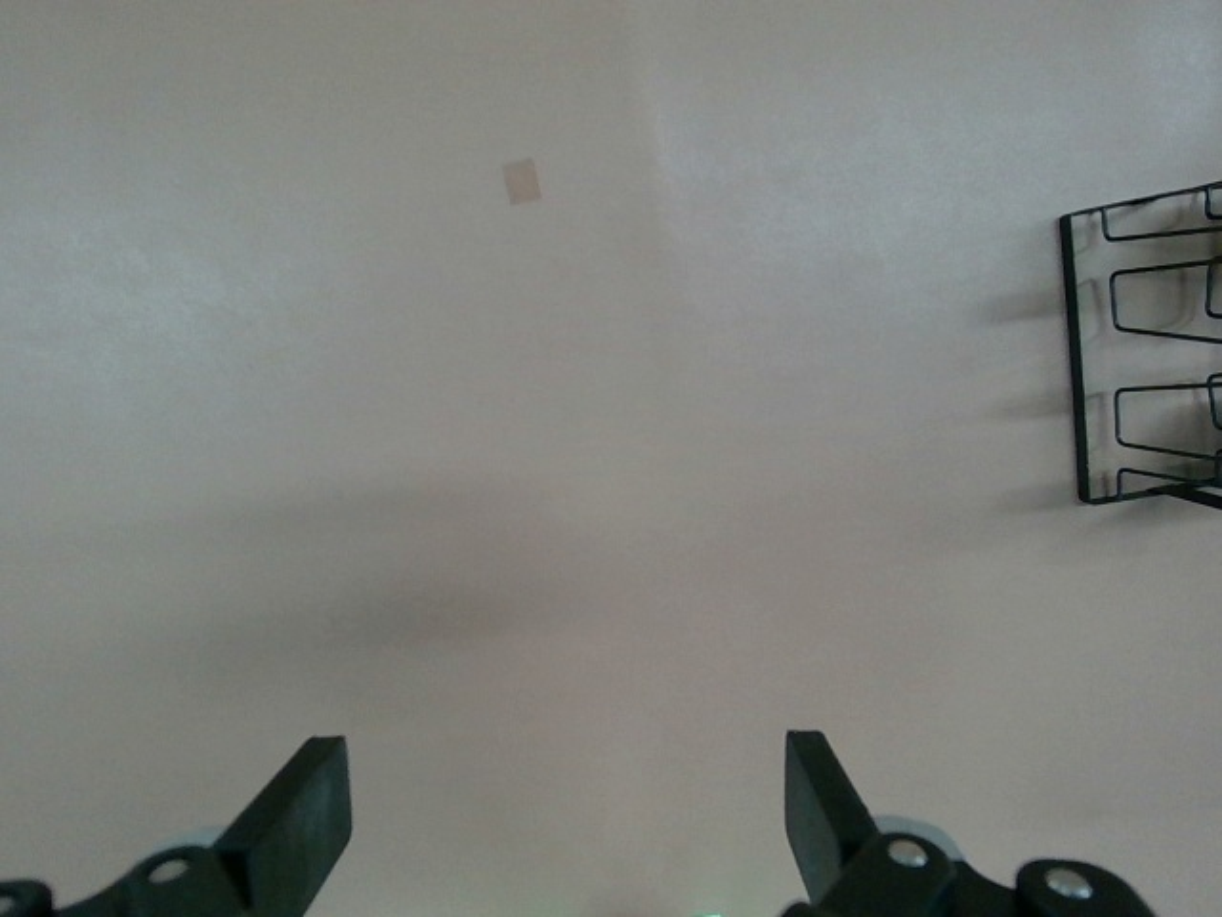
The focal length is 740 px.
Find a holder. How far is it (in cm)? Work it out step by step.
Location: (1146, 342)
Opposite edges: (1139, 199), (1139, 497)
Size in the image = 497 - 199 = 298 px
Real size: about 22.8 cm
Distance from the camera = focal length * real size / size in the image = 740 * 22.8 / 298 = 56.6 cm
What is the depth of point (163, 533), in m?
0.595
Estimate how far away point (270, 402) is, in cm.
57.6
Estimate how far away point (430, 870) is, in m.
0.648
